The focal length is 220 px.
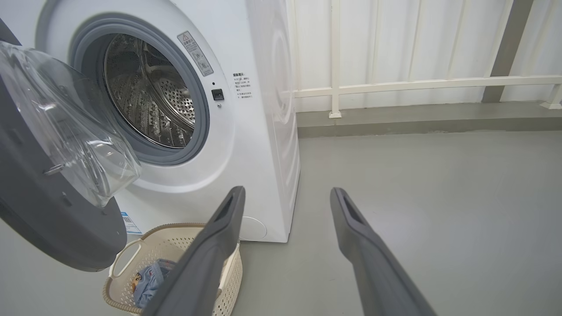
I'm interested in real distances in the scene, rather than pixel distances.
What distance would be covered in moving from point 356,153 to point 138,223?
34.14 inches

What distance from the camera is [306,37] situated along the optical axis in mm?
1018

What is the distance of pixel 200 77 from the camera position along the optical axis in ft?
1.335

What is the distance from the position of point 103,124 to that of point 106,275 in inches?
21.25

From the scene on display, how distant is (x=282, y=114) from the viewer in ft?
1.799

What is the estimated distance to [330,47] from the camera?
101.9 centimetres

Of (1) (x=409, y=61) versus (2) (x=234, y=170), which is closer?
(2) (x=234, y=170)

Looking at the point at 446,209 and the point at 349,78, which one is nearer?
the point at 446,209

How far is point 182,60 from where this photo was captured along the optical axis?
397 millimetres

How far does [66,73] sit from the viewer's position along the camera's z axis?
31.8 cm

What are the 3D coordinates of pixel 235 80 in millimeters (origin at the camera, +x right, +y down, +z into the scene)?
(-76, -136, 383)

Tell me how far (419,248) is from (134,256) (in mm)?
706

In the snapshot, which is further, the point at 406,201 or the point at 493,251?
the point at 406,201

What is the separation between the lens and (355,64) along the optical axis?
1047 millimetres

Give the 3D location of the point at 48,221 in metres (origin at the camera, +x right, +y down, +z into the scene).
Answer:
(-0.235, 0.065, 0.212)

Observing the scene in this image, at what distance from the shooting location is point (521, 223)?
0.549 metres

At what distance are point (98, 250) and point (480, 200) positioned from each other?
91.8 cm
